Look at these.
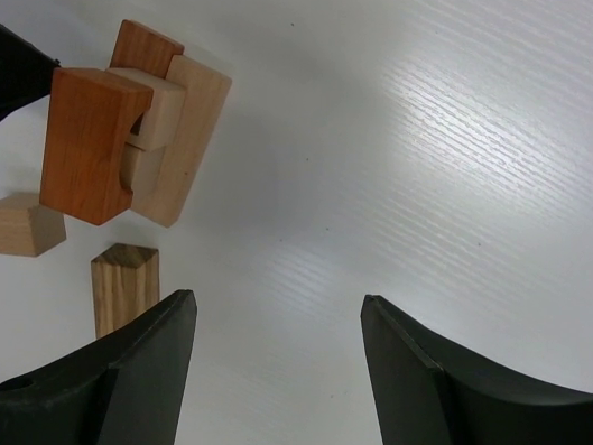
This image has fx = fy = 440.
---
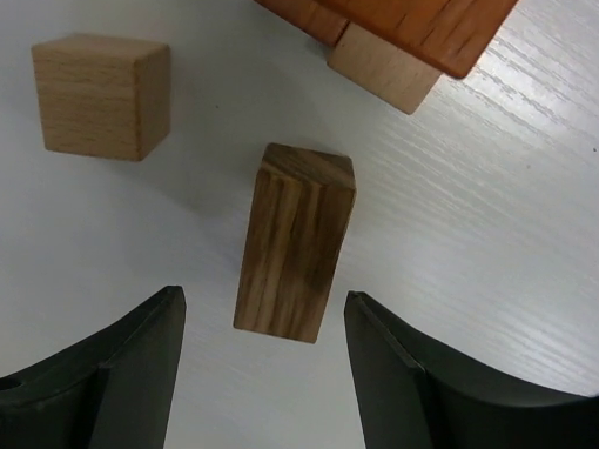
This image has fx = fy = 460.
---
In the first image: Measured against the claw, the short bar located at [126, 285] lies left.
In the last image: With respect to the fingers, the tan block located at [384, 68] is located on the right.
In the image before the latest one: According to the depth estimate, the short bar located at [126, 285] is 25.2 cm from the camera.
